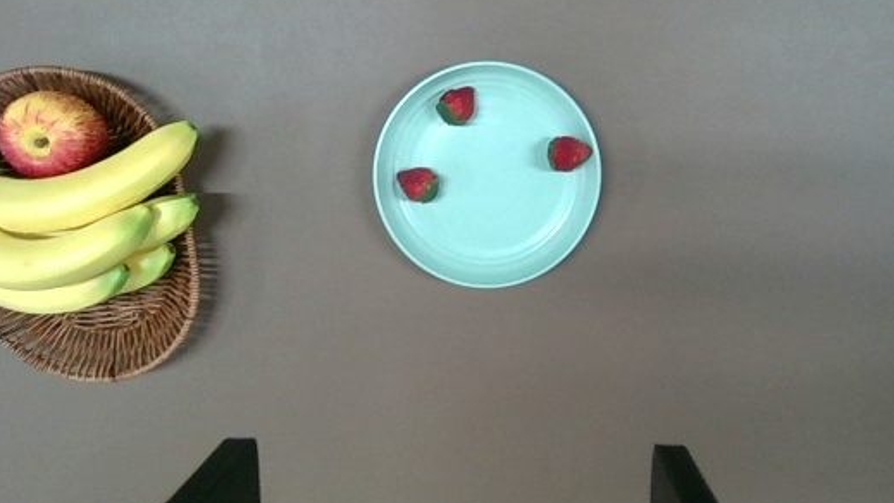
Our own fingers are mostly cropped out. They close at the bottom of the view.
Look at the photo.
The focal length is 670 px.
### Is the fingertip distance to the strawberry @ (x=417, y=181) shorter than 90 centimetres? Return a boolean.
True

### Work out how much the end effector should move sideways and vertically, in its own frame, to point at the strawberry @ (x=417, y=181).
6.0 centimetres to the left, 6.8 centimetres up

